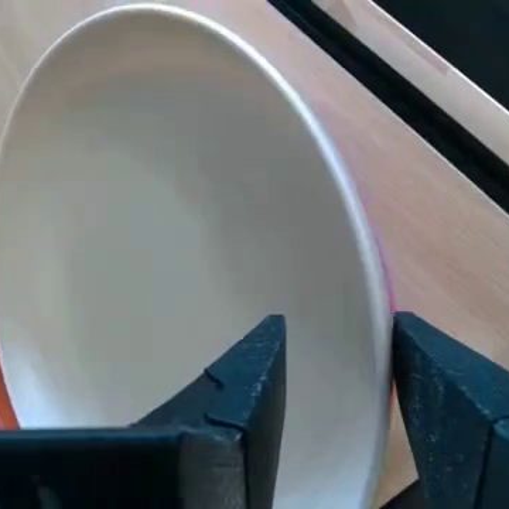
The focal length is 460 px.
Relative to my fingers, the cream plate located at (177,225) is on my left.
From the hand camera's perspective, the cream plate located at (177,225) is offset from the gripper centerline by 0.007 meters up.
